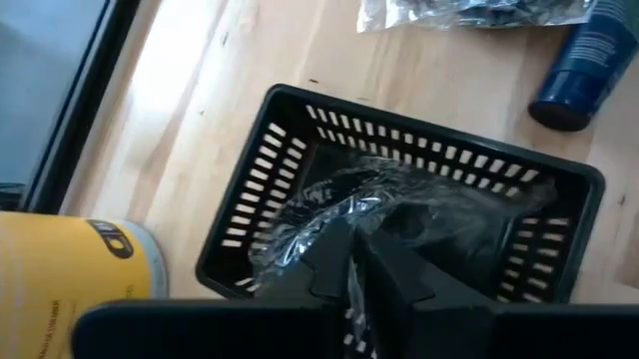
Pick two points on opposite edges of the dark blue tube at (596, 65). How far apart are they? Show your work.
Actual size: about 2.9 cm
Edges: (564, 46), (618, 78)
Apparent size = sqrt((618 - 564)^2 + (78 - 46)^2) = 63 px
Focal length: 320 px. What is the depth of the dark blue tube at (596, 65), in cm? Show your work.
Distance from the camera = focal length * actual size / apparent size = 320 * 2.9 / 63 = 14.7 cm
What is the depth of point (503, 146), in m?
0.14
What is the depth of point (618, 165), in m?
0.17
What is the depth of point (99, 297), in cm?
19.1
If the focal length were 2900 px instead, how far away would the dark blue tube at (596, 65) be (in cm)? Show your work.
Distance from the camera = focal length * actual size / apparent size = 2900 * 2.9 / 63 = 133.5 cm
